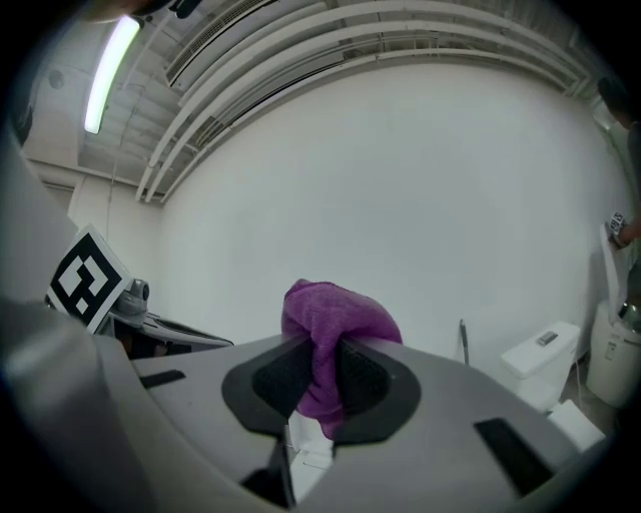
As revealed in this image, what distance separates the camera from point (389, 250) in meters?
0.64

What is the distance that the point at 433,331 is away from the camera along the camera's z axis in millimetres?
545

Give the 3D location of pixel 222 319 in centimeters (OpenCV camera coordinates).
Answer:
(-79.0, 50.5, 101.4)

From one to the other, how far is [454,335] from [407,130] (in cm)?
104.4

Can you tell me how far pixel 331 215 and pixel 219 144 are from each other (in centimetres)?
157.5

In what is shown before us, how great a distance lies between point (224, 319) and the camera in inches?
39.55

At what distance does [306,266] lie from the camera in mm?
776

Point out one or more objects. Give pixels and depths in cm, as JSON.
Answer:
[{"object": "cloth", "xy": [329, 326], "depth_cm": 9.1}]

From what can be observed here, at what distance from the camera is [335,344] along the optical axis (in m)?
0.09

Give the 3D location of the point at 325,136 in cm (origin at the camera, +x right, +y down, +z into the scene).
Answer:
(1.0, -71.8, 78.5)

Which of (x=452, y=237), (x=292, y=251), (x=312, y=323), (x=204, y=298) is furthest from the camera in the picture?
(x=204, y=298)

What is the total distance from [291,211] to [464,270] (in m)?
0.90

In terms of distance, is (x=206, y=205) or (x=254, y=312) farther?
(x=206, y=205)

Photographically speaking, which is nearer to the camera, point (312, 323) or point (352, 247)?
point (312, 323)

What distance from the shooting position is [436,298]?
0.55 metres

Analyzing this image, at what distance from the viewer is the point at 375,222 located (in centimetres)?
66.9

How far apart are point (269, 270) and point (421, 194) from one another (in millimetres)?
883

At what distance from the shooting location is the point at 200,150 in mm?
1229
